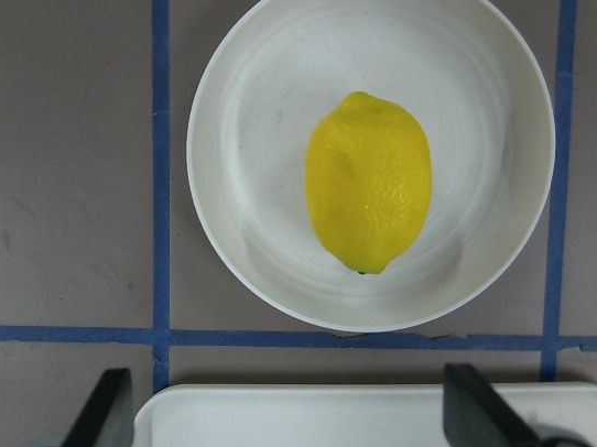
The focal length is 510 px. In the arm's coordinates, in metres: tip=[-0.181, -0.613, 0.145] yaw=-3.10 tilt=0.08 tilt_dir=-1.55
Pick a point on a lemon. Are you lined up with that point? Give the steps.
Lemon: pixel (368, 157)
Spot straight below the gripper: (268, 292)
Offset right in the picture: about 0.045 m
Offset up in the picture: about 0.071 m
Picture right, in the arm's axes = (cos(yaw), sin(yaw)) = (cos(-3.10), sin(-3.10)) = (-0.999, -0.042)
Picture up, in the arm's axes = (-sin(yaw), cos(yaw)) = (0.042, -0.999)
Move = offset right * picture right + offset up * picture up = 0.045 * (-0.999, -0.042) + 0.071 * (0.042, -0.999) = (-0.042, -0.073) m
New position = tip + move = (-0.181, -0.613) + (-0.042, -0.073) = (-0.223, -0.686) m
Distance to move = sqrt((-0.042)^2 + (-0.073)^2) = 0.084 m
Lined up (within 0.02 m)? 0.084 >= 0.02, so no
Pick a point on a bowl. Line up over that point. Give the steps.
Bowl: pixel (400, 33)
Spot straight below the gripper: (268, 292)
Offset right in the picture: about 0.077 m
Offset up in the picture: about 0.144 m
Picture right, in the arm's axes = (cos(yaw), sin(yaw)) = (cos(-3.10), sin(-3.10)) = (-0.999, -0.042)
Picture up, in the arm's axes = (-sin(yaw), cos(yaw)) = (0.042, -0.999)
Move = offset right * picture right + offset up * picture up = 0.077 * (-0.999, -0.042) + 0.144 * (0.042, -0.999) = (-0.071, -0.147) m
New position = tip + move = (-0.181, -0.613) + (-0.071, -0.147) = (-0.252, -0.760) m
Distance to move = sqrt((-0.071)^2 + (-0.147)^2) = 0.163 m
Lined up already (within 0.02 m)? 0.163 >= 0.02, so no
